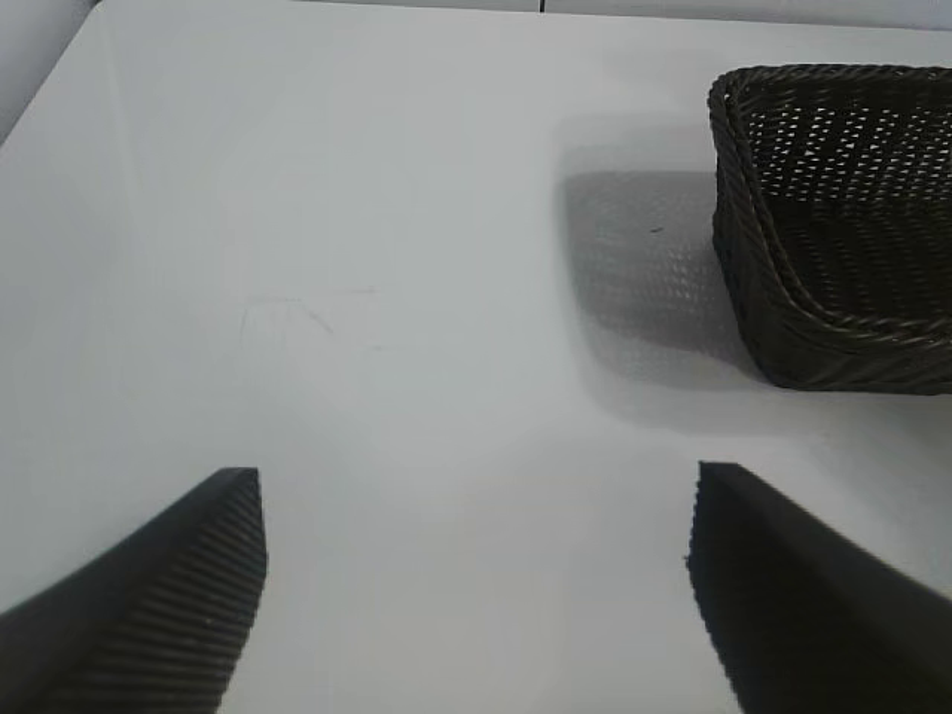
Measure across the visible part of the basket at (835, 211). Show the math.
Real size ≈ 18.8 cm
Edges: (830, 66), (830, 388)
Size in pixels = 388 - 66 = 322 px
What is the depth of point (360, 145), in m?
0.542
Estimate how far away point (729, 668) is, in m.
0.111
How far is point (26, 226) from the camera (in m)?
0.472
